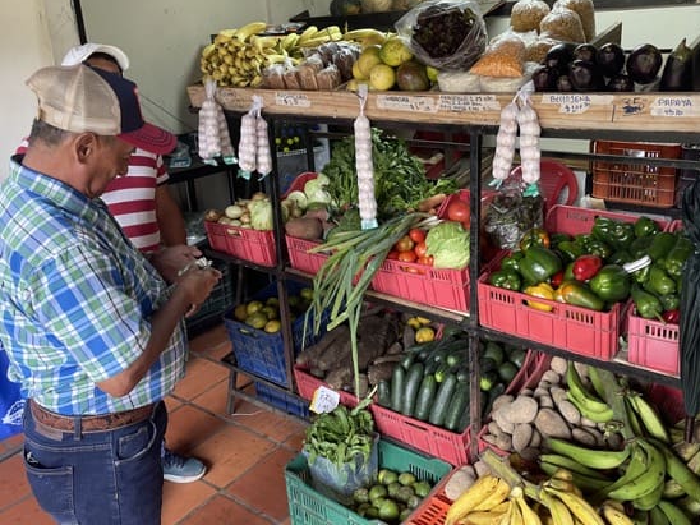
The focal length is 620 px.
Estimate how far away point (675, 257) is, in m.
1.909
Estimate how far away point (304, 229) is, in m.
2.824
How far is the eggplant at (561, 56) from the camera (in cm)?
190.4
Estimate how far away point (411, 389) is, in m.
2.566
